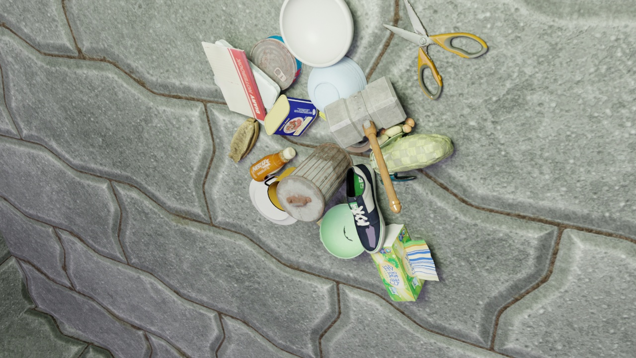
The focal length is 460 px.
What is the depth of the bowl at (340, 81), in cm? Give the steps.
Edge pixels: (308, 96), (360, 67)
Actual span ≈ 14.1 cm
Span in the image = √((360 - 308)² + (96 - 67)²) = 60 px
Depth = focal length × actual span / span in the image = 460 × 14.1 / 60 = 108.1 cm
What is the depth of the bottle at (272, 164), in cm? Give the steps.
Edge pixels: (251, 176), (294, 149)
Actual span ≈ 14.6 cm
Span in the image = √((294 - 251)² + (176 - 149)²) = 51 px
Depth = focal length × actual span / span in the image = 460 × 14.6 / 51 = 131.7 cm
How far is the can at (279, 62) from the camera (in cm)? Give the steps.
Edge pixels: (256, 43), (294, 81)
Actual span ≈ 13.5 cm
Span in the image = √((294 - 256)² + (81 - 43)²) = 54 px
Depth = focal length × actual span / span in the image = 460 × 13.5 / 54 = 115.0 cm
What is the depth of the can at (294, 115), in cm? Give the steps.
Edge pixels: (266, 115), (316, 115)
Actual span ≈ 12.9 cm
Span in the image = 316 - 266 = 50 px
Depth = focal length × actual span / span in the image = 460 × 12.9 / 50 = 118.7 cm
